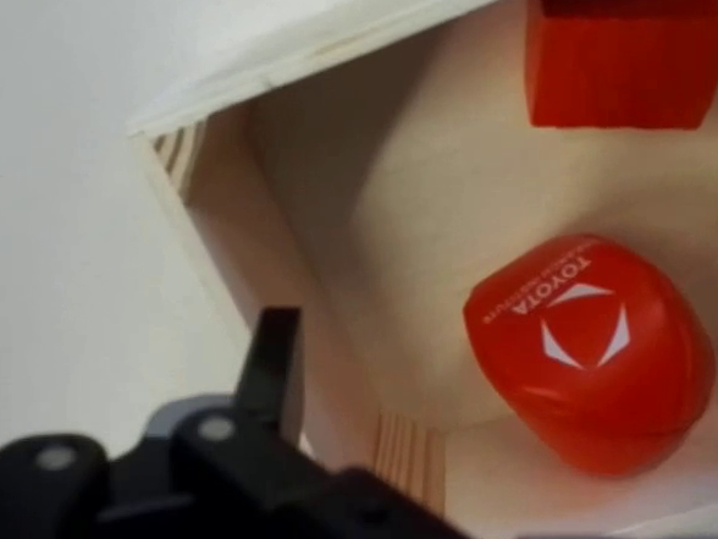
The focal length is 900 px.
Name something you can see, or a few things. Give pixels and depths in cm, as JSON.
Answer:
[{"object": "red block", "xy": [625, 58], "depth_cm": 18.7}]

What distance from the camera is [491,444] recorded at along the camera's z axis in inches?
10.10

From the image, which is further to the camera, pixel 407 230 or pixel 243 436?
pixel 407 230

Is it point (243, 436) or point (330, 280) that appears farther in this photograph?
point (330, 280)

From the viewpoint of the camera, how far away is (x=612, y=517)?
21.1 cm

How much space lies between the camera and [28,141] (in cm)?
24.7

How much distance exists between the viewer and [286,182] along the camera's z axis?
24.3cm

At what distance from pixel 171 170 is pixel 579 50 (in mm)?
88

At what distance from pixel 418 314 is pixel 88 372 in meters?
0.104

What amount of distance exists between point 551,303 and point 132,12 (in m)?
0.129

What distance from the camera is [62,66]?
23.8 cm

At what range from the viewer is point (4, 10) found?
233 millimetres

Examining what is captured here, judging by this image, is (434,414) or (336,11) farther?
(434,414)

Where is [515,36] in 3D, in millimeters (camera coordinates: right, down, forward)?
(39, -58, 221)

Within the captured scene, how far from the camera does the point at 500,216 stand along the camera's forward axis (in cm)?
24.2

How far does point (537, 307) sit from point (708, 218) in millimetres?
62

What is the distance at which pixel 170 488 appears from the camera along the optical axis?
0.372 feet

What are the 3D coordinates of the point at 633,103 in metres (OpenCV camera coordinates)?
(0.061, -0.037, 0.196)
